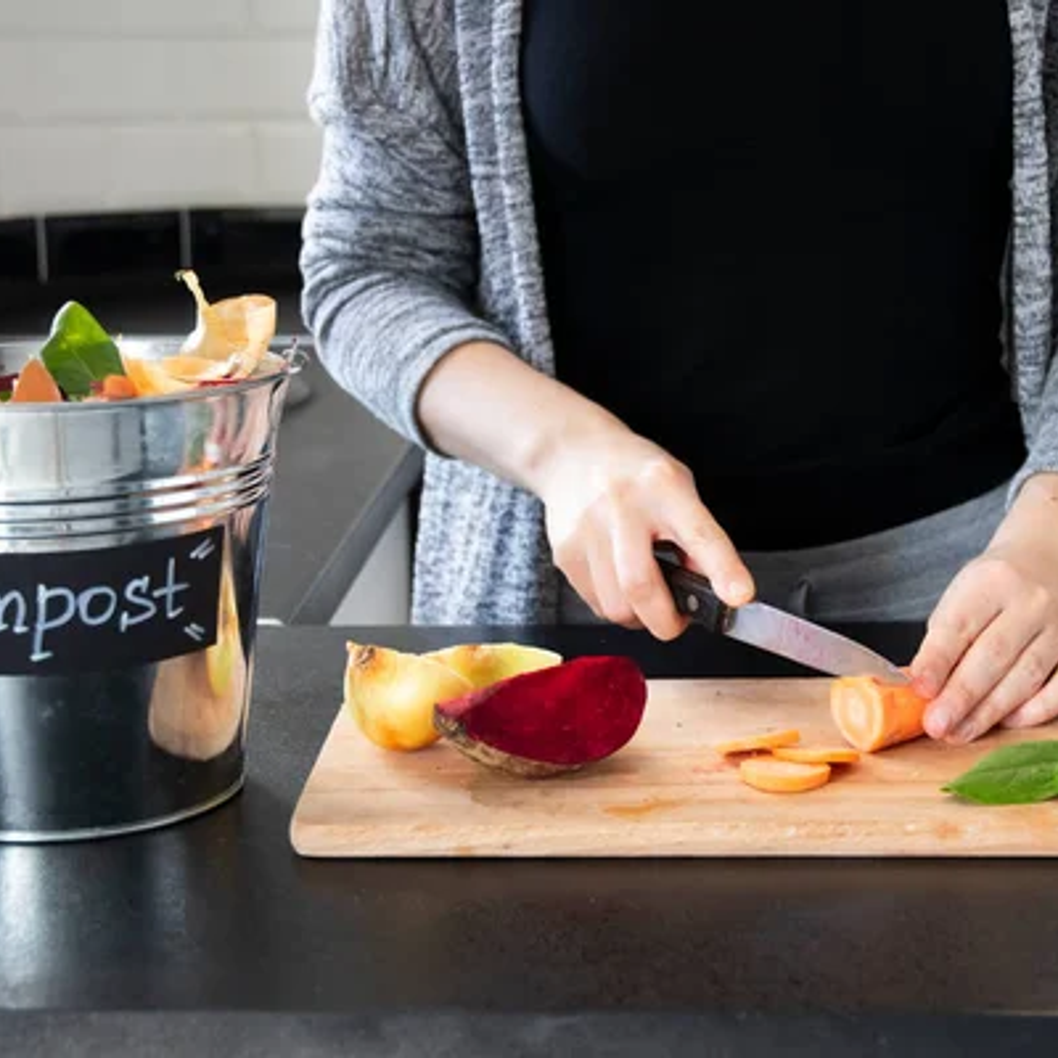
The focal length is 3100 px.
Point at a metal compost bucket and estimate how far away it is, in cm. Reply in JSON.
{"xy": [62, 596], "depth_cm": 128.4}
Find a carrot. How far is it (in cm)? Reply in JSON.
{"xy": [876, 712], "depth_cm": 141.6}
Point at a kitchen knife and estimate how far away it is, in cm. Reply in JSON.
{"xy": [771, 625], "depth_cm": 147.4}
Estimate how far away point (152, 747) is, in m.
1.33
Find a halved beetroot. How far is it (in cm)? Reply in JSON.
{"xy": [548, 718], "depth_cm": 137.5}
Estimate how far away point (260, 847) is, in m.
1.33
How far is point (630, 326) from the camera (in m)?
1.84
